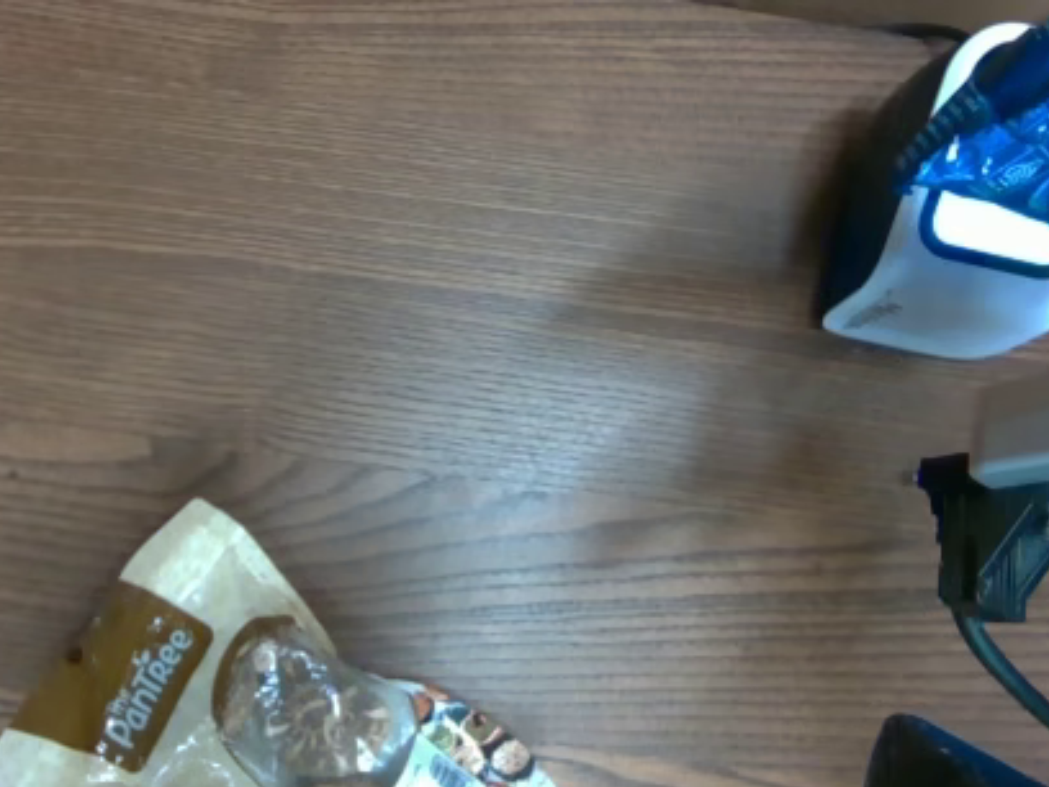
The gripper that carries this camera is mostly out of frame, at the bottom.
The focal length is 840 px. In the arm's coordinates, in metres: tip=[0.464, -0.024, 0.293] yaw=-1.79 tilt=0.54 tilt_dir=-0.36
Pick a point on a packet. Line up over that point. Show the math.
Packet: pixel (212, 754)
Spot straight below the gripper: (359, 588)
Offset right in the image: about -0.062 m
Offset up in the image: about -0.068 m
Image right, in the arm's axes = (cos(yaw), sin(yaw)) = (cos(-1.79), sin(-1.79)) = (-0.217, -0.976)
Image up, in the arm's axes = (-sin(yaw), cos(yaw)) = (0.976, -0.217)
Move = offset right * image right + offset up * image up = -0.062 * (-0.217, -0.976) + (-0.068) * (0.976, -0.217) = (-0.053, 0.075) m
New position = tip + move = (0.464, -0.024) + (-0.053, 0.075) = (0.411, 0.051) m
Distance to move = sqrt((-0.053)^2 + 0.075^2) = 0.092 m
Lined up before the move (within 0.02 m)? 0.092 >= 0.02, so no
